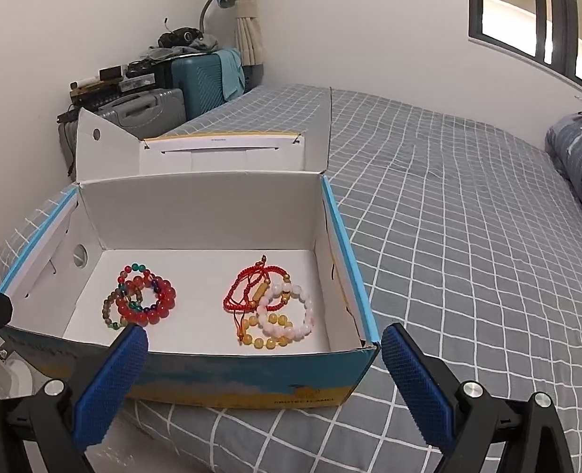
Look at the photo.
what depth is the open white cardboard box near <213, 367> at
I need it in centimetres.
~16.4 cm
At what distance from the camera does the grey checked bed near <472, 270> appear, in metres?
~0.387 m
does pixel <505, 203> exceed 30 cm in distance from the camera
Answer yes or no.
Yes
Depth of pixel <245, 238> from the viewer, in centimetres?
~38.9 cm
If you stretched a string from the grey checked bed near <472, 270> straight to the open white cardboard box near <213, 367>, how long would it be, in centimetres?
~40.1 cm
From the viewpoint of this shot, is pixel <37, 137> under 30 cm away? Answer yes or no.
No
